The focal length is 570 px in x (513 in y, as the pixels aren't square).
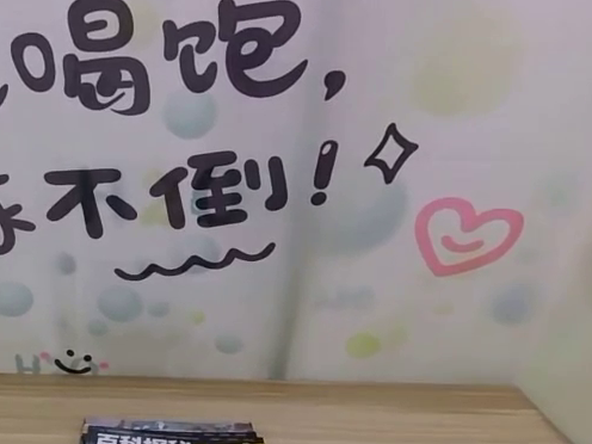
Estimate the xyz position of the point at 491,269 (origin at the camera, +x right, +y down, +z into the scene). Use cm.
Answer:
(23.9, 7.0, 82.6)

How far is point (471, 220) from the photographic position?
79.8 cm

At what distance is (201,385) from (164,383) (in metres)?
0.053

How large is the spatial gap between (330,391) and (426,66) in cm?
47.9

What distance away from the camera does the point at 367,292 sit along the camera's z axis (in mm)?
808

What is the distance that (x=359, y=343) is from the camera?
847mm

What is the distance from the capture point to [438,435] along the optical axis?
30.64 inches

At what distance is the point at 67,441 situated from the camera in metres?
0.627

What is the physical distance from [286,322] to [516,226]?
0.998 feet

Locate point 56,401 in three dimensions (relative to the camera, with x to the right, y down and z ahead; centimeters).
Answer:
(-31.3, 26.8, 70.2)

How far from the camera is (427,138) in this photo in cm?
74.7

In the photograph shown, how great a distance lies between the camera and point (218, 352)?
31.09 inches

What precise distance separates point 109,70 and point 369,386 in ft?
1.962

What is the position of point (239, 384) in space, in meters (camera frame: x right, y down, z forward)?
(-0.078, 0.260, 0.823)

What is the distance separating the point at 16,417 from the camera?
0.652m

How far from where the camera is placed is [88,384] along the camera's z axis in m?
0.758

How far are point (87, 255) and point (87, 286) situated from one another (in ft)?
0.171

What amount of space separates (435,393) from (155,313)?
0.418m
